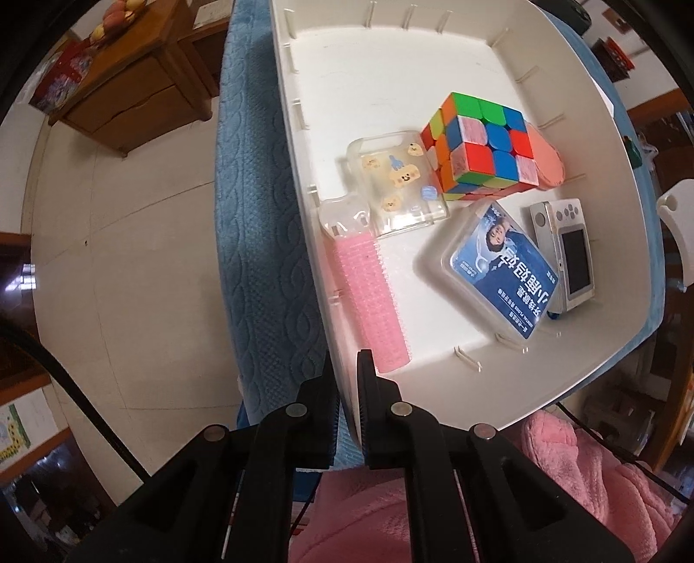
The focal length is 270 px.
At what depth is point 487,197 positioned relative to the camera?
19.7 cm

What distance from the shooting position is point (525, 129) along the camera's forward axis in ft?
0.487

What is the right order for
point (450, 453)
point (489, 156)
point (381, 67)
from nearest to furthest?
point (450, 453) < point (489, 156) < point (381, 67)

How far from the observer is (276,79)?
0.193m

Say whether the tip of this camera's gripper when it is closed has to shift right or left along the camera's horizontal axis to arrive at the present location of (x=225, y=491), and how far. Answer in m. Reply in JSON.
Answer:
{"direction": "left", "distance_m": 0.034}

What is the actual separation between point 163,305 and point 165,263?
179mm

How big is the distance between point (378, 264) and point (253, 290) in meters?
0.101

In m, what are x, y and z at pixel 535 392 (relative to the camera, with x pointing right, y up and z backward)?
(0.130, -0.071, -0.142)

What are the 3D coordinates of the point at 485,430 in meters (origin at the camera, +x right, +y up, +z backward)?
(0.042, -0.043, -0.065)

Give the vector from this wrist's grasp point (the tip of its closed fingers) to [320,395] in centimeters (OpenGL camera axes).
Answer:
(-1.0, -0.3, 4.0)

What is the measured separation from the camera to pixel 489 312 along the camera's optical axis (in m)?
0.186

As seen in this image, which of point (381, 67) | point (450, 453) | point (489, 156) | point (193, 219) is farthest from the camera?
point (193, 219)

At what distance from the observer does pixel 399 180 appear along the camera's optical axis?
0.173 m

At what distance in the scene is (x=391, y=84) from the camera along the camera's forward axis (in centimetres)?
19.6

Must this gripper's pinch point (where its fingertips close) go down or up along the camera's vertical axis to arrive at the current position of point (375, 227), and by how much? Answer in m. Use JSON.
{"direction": "up", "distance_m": 0.077}

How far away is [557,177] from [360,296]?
0.822 feet

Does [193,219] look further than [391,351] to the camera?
Yes

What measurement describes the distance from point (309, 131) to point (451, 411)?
0.241 meters

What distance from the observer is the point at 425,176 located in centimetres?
17.6

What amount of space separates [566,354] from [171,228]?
124.8 cm

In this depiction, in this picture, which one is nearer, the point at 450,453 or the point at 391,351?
the point at 450,453

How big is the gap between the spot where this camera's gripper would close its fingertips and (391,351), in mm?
65

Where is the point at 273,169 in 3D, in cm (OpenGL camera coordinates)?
(-6.2, 10.1, -20.0)

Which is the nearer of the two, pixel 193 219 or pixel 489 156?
pixel 489 156

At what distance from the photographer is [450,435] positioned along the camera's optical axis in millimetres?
69

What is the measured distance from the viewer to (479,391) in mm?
165

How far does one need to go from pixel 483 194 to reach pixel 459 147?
0.196ft
